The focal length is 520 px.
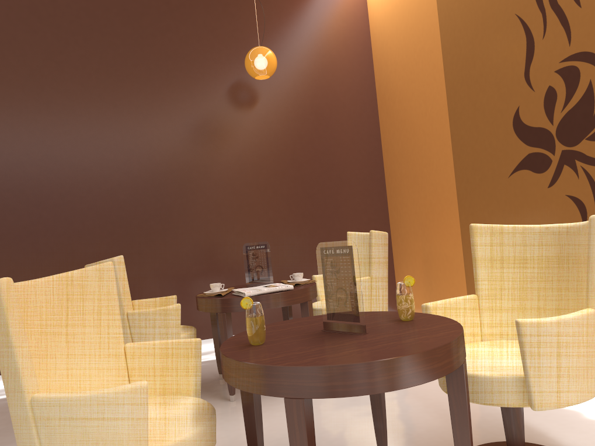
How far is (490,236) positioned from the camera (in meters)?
2.50

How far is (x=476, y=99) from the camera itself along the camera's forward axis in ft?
12.0

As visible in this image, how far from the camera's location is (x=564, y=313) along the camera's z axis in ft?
7.33

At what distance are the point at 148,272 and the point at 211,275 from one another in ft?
1.95

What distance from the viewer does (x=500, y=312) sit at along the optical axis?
245 centimetres

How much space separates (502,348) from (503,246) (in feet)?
1.60

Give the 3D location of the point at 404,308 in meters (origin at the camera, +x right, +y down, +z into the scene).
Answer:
(0.41, 0.33, 1.98)

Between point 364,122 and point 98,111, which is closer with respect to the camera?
point 98,111

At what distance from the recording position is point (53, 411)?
4.76ft

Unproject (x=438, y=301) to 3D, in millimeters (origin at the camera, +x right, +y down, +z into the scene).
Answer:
(661, 367, 2422)

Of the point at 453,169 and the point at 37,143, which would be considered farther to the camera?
the point at 37,143

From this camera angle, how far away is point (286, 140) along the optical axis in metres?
5.35

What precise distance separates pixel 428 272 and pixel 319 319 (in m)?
2.70

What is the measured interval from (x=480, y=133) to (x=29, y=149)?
3.78m

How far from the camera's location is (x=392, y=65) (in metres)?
5.06

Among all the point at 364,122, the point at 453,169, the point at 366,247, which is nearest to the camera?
the point at 453,169

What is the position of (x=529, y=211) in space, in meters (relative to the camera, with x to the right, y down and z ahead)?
(1.42, -0.07, 3.18)

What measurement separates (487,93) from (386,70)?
6.16 feet

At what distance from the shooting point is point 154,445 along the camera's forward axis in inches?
61.7

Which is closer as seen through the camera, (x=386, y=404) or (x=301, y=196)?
(x=386, y=404)

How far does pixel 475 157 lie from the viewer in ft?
12.3

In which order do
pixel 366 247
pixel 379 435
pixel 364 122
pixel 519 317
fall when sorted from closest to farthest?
1. pixel 379 435
2. pixel 519 317
3. pixel 366 247
4. pixel 364 122

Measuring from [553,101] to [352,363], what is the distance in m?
2.18
